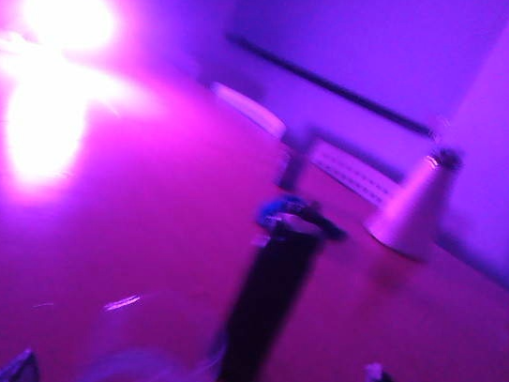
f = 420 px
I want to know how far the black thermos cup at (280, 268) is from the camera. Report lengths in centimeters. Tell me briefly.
The distance from the camera to the black thermos cup at (280, 268) is 43.7 cm.
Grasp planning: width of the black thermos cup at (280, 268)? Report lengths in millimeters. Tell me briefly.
Side to side, the width of the black thermos cup at (280, 268) is about 55 mm.
